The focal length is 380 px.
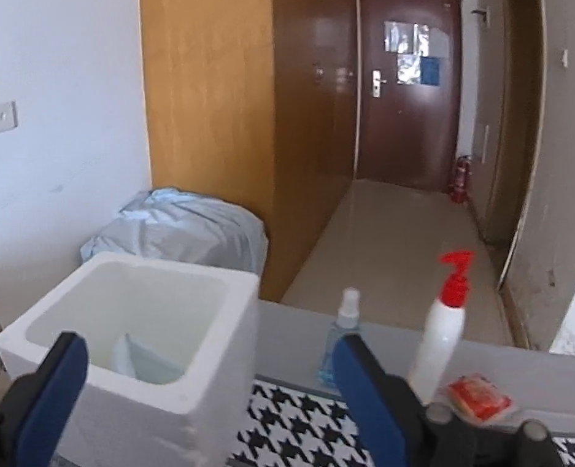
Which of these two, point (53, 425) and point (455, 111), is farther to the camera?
point (455, 111)

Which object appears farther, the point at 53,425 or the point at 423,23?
the point at 423,23

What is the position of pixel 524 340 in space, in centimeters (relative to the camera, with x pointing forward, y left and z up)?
(148.7, -116.3, -48.9)

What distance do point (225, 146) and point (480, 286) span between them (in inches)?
67.18

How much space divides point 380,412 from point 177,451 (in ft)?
0.648

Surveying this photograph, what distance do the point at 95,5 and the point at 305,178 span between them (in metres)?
1.301

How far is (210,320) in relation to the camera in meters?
0.355

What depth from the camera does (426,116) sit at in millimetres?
3438

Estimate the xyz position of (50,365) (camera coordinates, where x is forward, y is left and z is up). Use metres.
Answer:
(0.078, 0.059, -0.035)

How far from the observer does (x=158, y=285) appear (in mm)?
358

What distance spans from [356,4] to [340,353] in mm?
3889

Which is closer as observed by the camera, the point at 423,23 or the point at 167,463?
the point at 167,463

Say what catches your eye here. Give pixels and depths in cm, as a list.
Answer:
- red packet [479, 394]: 38.5 cm
- small spray bottle [349, 313]: 39.4 cm

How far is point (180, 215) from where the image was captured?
1.438 meters

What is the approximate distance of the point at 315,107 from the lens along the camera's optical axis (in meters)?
1.929

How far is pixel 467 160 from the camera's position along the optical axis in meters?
3.330

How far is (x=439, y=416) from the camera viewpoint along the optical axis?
0.077m

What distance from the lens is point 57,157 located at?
108.7 cm
